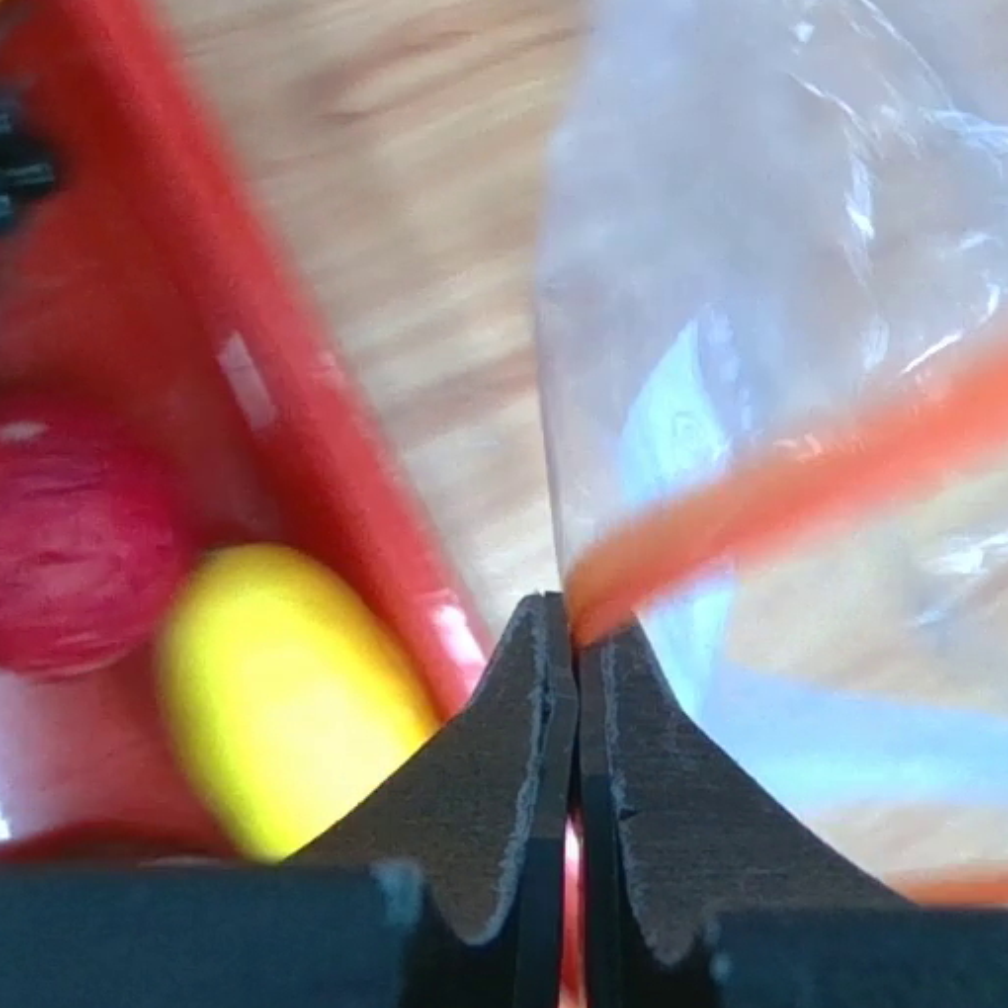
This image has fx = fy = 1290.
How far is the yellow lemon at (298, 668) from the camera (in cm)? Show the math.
Actual size ≈ 5.7 cm
Edge pixels: (180, 760), (370, 614)
Size in pixels = √((370 − 180)² + (760 − 614)²) = 240 px
Distance from the camera = focal length × actual size / size in pixels = 1290 × 5.7 / 240 = 30.6 cm
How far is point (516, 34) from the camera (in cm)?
38.4
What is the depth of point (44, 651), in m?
0.288
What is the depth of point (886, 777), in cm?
44.9
